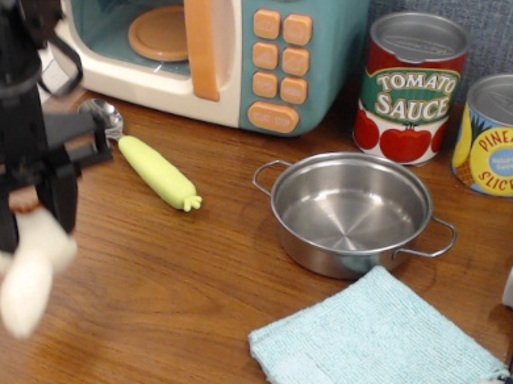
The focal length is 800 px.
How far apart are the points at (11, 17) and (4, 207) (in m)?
0.105
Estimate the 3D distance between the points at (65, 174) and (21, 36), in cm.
8.3
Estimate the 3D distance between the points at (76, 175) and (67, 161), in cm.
0.9
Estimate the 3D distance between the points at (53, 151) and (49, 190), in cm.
2.9
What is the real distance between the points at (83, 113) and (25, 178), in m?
0.046
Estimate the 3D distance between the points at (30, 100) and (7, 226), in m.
0.074
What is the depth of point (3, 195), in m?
0.407
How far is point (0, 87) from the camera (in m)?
0.360
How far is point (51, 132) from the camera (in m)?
0.412
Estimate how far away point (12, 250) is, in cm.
44.0
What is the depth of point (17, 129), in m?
0.388
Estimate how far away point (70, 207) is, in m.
0.439
